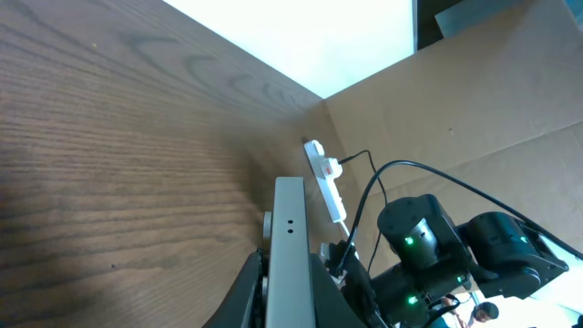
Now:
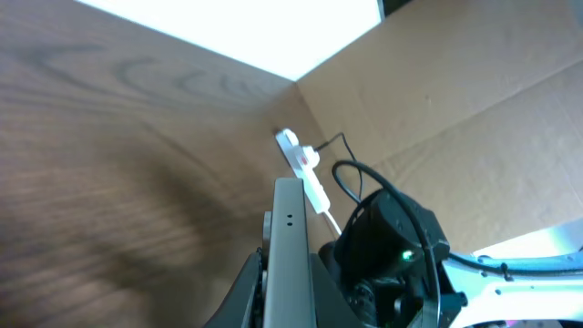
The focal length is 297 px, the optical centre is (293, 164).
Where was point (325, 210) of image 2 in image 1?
[341, 220]
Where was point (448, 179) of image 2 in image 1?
[463, 212]
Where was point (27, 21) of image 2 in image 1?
[129, 12]
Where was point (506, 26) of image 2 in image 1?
[535, 72]
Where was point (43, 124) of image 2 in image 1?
[132, 95]
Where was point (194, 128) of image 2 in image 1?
[239, 122]
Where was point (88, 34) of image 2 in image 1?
[168, 28]
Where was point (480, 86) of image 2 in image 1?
[504, 125]
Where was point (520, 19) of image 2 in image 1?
[549, 67]
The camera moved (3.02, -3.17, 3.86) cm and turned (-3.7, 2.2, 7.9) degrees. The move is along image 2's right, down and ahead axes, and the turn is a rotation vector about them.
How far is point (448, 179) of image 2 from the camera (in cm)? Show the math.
In image 1: (463, 212)
Lens distortion: small
Corrected for the turn = (463, 212) rotated by (3.7, -2.2, -7.9) degrees = (451, 169)
Shift in y = 169 - 179 = -10 px
Pixels from centre = 169 - 164 = 5 px
Depth = (focal length × move down - pixels from centre × move ahead) / shift = (297 × (-3.17) - 5 × 3.86) / (-10) = (-941.49 - 19.3) / (-10) = -960.79 / (-10) = 96.1 cm
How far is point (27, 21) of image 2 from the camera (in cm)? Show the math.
In image 1: (129, 12)
Lens distortion: small
Corrected for the turn = (129, 12) rotated by (3.7, -2.2, -7.9) degrees = (86, 10)
Shift in x = 86 - 27 = 59 px
Pixels from centre = 86 - 293 = -207 px
Depth = (focal length × move right - pixels from centre × move ahead) / shift = (297 × 3.02 - (-207) × 3.86) / 59 = (896.94 - (-799.02)) / 59 = 1695.96 / 59 = 28.7 cm
